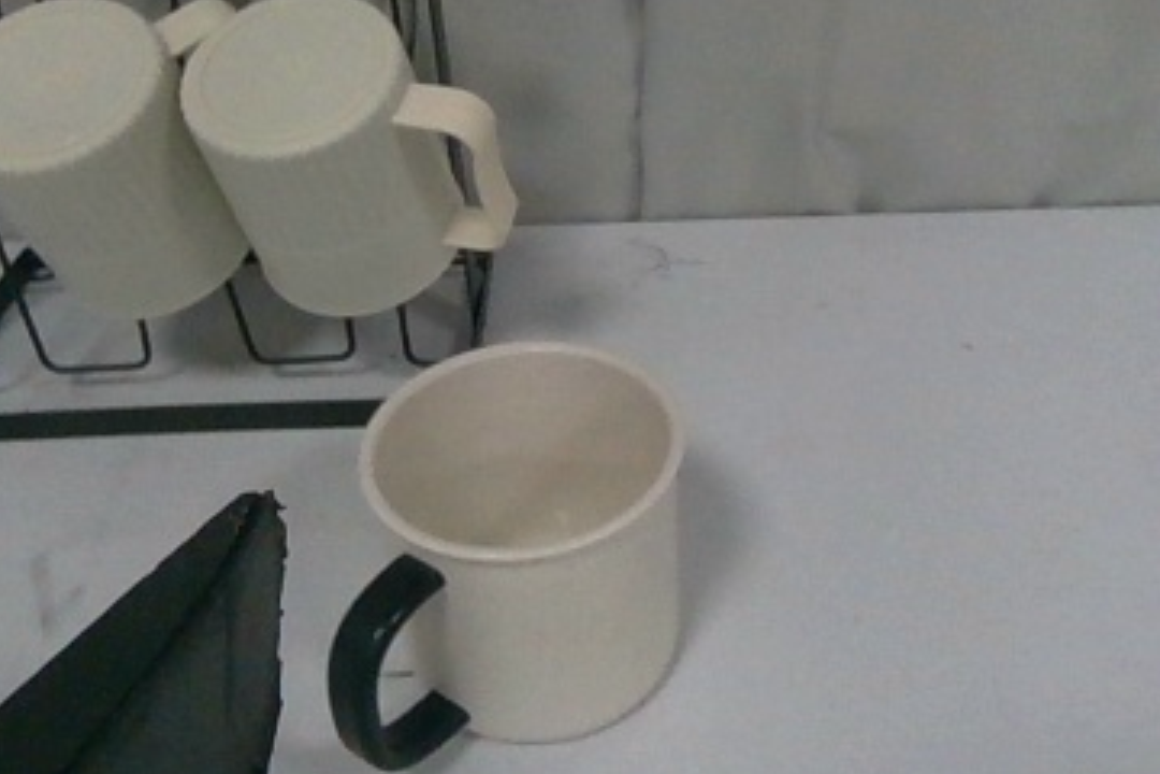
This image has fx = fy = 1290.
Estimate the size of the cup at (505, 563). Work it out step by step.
Actual size ≈ 11.8 cm
Endpoints: (502, 739), (509, 345)
Size in the image = √((509 - 502)² + (739 - 345)²) = 394 px
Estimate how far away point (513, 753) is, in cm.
38.4
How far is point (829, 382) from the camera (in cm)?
53.0
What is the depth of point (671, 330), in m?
0.563
